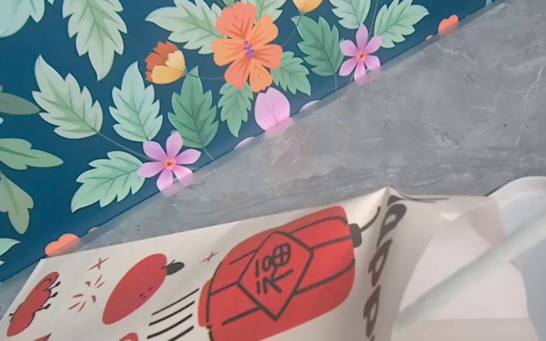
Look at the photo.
Can you tell if the spot at pixel (216, 208) is closer to the camera than the spot at pixel (143, 334)? Return JSON. Answer: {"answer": false}
Can you tell how far the spot at pixel (166, 218) is from the camera? In centimeters, please. Return JSON. Answer: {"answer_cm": 45.4}
Is the spot at pixel (298, 289) farther from the camera than the spot at pixel (346, 166), or is it the other way around? Return JSON. Answer: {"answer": "spot at pixel (346, 166)"}
